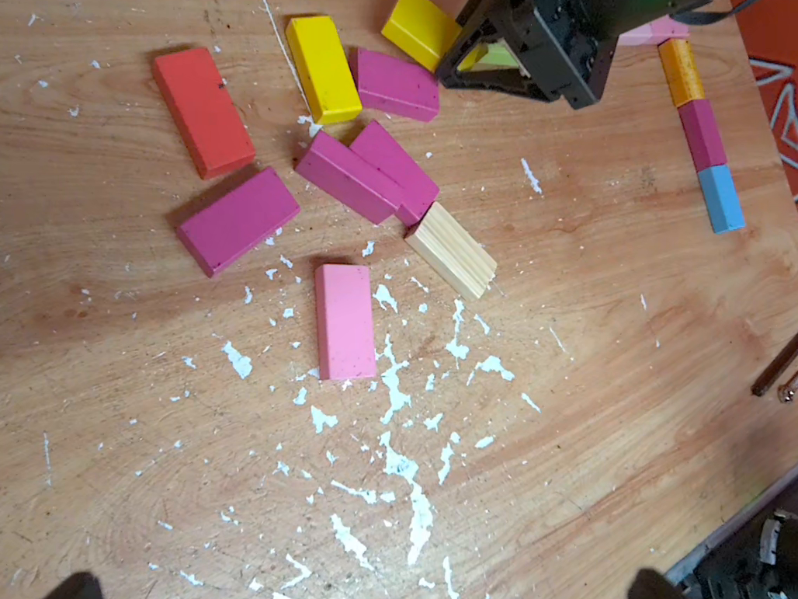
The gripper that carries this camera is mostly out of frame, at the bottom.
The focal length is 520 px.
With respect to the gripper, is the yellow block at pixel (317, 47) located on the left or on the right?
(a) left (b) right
a
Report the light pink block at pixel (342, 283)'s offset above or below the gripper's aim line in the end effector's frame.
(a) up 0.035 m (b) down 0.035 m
b
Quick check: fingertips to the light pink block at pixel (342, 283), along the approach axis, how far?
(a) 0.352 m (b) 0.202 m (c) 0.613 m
b
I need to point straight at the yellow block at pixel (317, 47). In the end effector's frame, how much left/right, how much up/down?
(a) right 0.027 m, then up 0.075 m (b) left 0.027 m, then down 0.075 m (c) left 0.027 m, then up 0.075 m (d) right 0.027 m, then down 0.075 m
c
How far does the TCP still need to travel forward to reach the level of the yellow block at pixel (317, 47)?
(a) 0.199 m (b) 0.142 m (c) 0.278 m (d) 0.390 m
c
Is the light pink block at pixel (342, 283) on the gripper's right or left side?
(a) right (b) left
b
